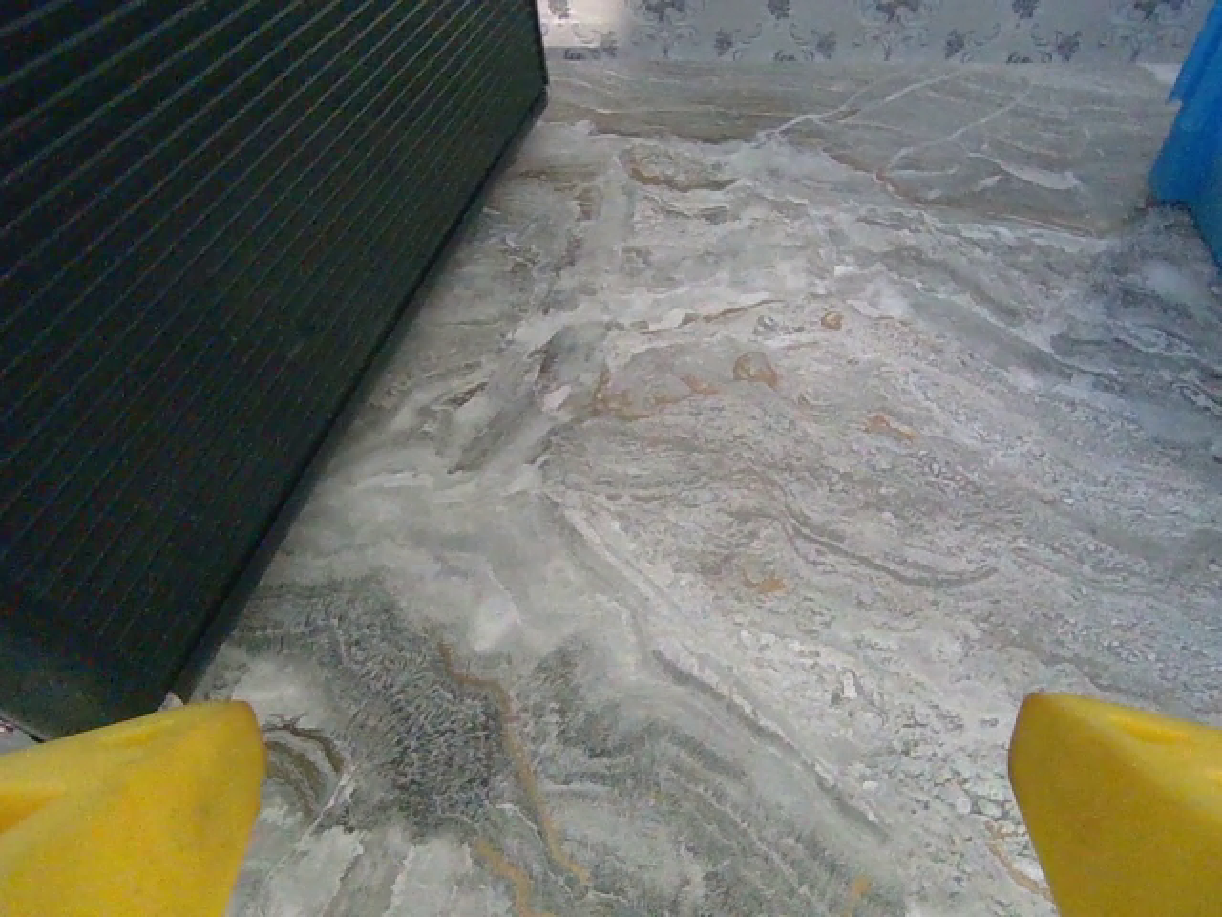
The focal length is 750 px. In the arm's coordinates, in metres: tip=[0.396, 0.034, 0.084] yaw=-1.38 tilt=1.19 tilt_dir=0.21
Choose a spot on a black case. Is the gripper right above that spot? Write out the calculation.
Black case: pixel (239, 182)
Going straight down, the gripper lands at: (648, 880)
Offset right in the picture ≈ -0.081 m
Offset up in the picture ≈ 0.112 m
Picture right, in the arm's axes = (cos(yaw), sin(yaw)) = (cos(-1.38), sin(-1.38)) = (0.190, -0.982)
Picture up, in the arm's axes = (-sin(yaw), cos(yaw)) = (0.982, 0.190)
Move = offset right * picture right + offset up * picture up = -0.081 * (0.190, -0.982) + 0.112 * (0.982, 0.190) = (0.095, 0.101) m
Goal = tip + move = (0.396, 0.034) + (0.095, 0.101) = (0.491, 0.135) m
Distance to move = sqrt(0.095^2 + 0.101^2) = 0.139 m
Lined up (within 0.02 m)? 0.139 >= 0.02, so no
